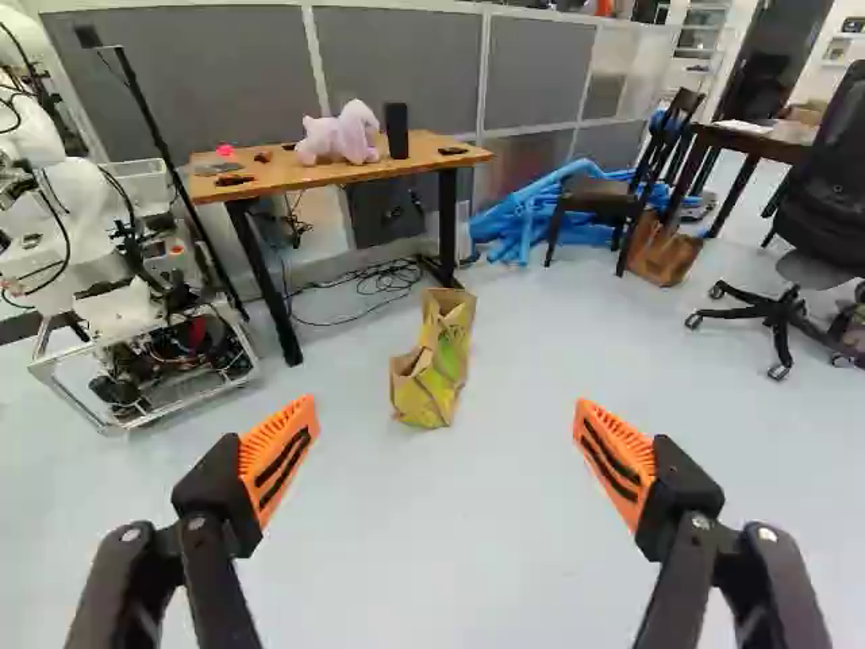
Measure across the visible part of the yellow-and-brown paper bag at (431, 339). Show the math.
True size ≈ 51.4 cm
Edge pixels: (422, 426), (438, 288)
Size in pixels = √((438 - 422)² + (426 - 288)²) = 139 px
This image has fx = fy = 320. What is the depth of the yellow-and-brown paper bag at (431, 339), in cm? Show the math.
Distance from the camera = focal length · true size / size in pixels = 320 · 51.4 / 139 = 118.3 cm
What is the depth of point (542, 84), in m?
1.95
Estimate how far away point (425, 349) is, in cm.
105.0
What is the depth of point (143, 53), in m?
1.08
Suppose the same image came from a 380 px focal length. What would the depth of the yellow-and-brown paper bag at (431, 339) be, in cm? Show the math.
Distance from the camera = focal length · true size / size in pixels = 380 · 51.4 / 139 = 140.5 cm
